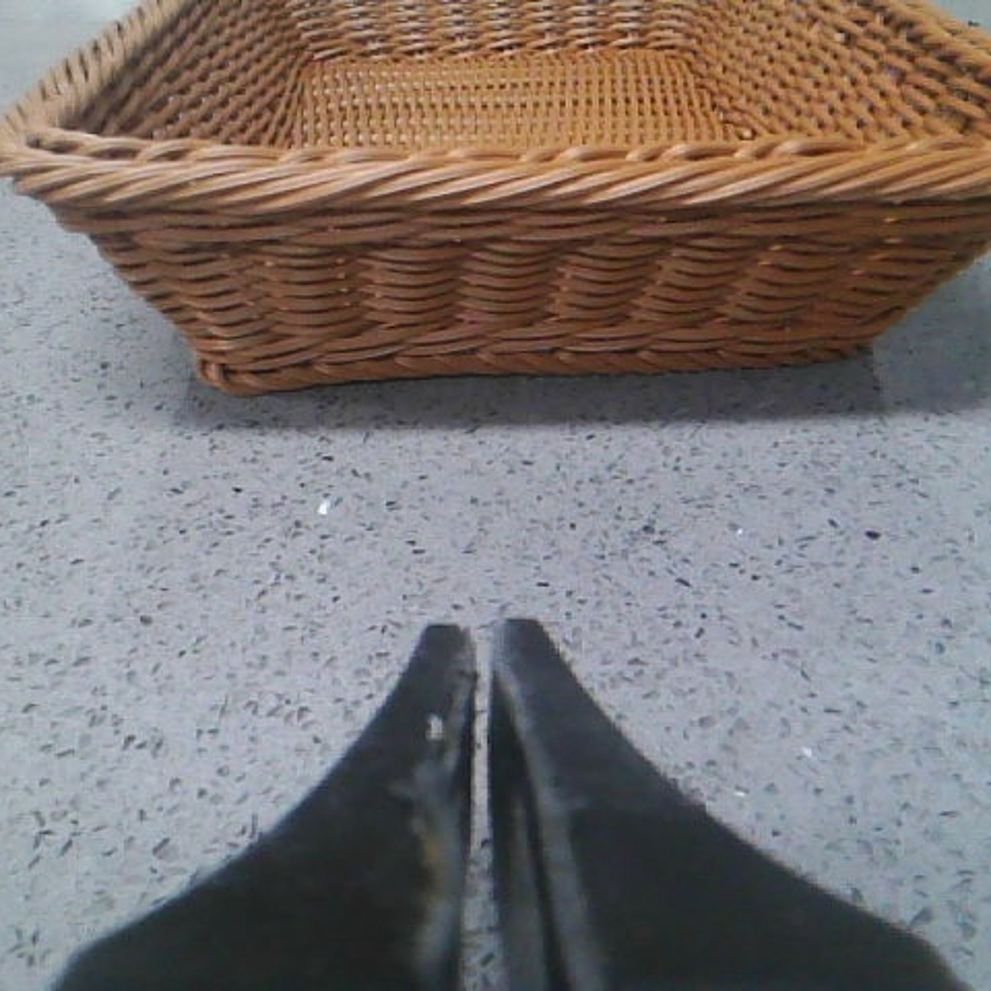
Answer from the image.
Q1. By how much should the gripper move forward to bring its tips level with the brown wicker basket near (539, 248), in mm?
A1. 119

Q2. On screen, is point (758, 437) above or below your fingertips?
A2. Above.

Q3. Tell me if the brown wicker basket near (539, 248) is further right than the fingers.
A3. Yep.

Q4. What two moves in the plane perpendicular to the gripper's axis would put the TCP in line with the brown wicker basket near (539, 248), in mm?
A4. right by 15 and up by 37

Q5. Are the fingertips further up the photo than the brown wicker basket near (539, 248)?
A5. Nope.

